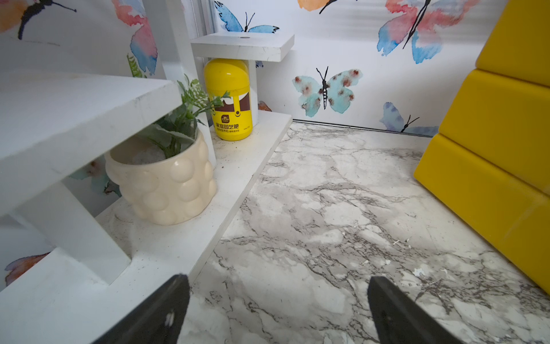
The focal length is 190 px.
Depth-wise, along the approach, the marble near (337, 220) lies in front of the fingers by 13.7cm.
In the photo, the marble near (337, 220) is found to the right of the gripper.
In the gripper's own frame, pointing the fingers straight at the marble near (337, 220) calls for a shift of 7.7cm to the right and 7.4cm down.
